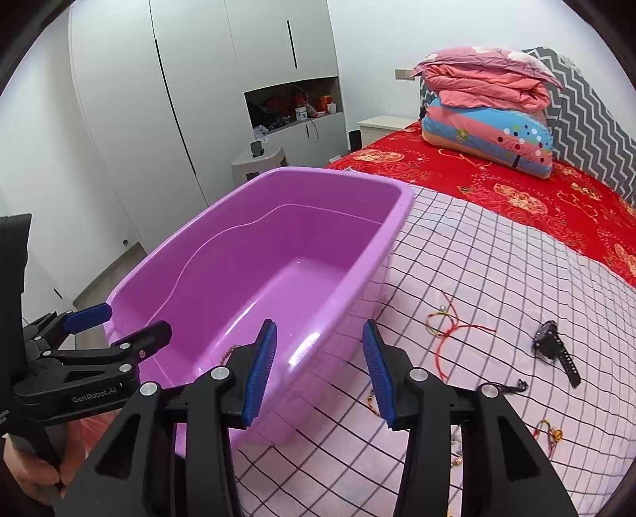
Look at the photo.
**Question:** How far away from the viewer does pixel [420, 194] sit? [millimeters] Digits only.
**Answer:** 624

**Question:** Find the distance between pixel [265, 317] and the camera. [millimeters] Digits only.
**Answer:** 399

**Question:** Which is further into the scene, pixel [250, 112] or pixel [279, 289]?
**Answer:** pixel [250, 112]

